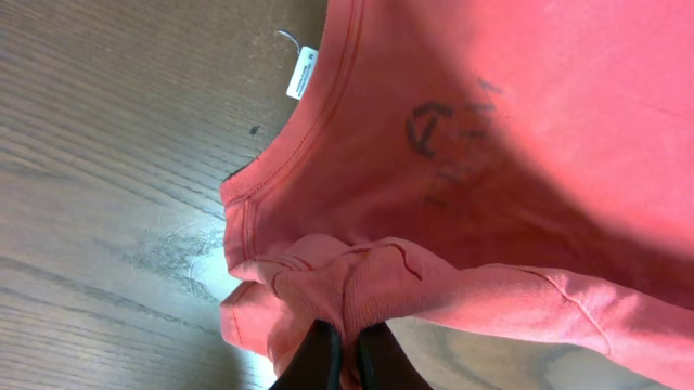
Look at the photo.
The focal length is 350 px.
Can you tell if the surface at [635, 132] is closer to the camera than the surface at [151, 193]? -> No
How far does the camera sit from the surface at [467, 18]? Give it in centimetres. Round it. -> From the viewpoint of this photo, the surface at [467, 18] is 23 centimeters away.
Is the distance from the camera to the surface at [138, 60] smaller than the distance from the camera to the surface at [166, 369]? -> Yes
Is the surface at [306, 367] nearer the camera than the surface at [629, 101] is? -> Yes
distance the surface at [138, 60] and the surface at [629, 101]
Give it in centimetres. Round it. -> Measured point to point, the surface at [138, 60] and the surface at [629, 101] are 33 centimeters apart.
